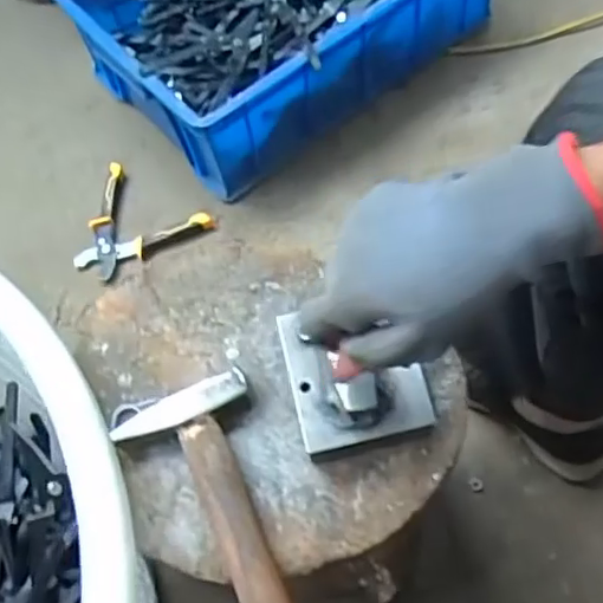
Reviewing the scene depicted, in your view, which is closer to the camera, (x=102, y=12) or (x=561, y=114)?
(x=561, y=114)

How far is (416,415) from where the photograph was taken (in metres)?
0.414

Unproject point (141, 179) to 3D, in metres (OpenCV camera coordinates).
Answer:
(-0.219, -0.168, 0.979)

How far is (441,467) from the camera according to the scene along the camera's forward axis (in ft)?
1.417

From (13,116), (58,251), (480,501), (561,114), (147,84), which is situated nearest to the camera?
(561,114)

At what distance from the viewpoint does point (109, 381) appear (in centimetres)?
47.5

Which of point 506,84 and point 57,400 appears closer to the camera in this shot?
point 57,400

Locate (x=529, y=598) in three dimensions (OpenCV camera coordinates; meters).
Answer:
(0.229, 0.299, 0.668)

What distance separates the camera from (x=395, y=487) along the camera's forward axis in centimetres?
42.8

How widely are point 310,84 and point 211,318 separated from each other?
0.467 meters

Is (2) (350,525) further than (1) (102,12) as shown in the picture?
No

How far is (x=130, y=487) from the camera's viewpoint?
44.0 centimetres

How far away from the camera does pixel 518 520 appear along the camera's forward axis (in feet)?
2.299

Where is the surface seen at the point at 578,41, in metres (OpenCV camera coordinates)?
(0.403, -0.374, 0.994)

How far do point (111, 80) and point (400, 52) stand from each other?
15.61 inches

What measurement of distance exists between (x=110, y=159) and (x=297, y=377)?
0.666 m

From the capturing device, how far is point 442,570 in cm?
68.8

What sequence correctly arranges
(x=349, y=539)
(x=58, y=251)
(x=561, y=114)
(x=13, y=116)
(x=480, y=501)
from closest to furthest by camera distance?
1. (x=561, y=114)
2. (x=349, y=539)
3. (x=480, y=501)
4. (x=58, y=251)
5. (x=13, y=116)

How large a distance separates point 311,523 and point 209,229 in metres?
0.544

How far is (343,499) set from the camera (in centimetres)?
42.8

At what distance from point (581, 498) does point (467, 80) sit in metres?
0.598

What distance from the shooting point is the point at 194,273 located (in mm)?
508

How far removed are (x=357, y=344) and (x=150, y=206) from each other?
70.3cm
